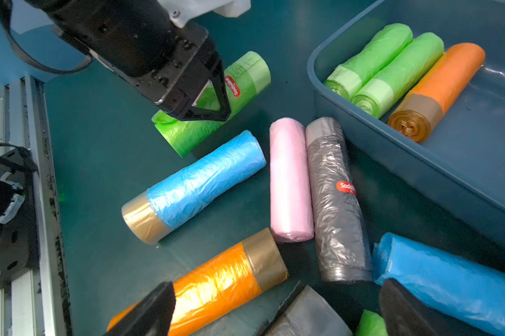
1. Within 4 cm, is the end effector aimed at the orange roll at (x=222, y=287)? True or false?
false
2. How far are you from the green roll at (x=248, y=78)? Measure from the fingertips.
approx. 22 cm
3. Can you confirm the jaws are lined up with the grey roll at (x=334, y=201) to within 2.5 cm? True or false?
false
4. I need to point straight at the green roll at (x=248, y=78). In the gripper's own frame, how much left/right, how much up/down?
left: 3 cm / up: 8 cm
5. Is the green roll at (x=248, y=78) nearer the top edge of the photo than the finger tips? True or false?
true
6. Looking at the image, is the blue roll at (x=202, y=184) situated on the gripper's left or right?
left
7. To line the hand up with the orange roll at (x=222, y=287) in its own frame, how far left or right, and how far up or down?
left: 4 cm / down: 6 cm
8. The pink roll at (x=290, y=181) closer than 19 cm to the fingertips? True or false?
true
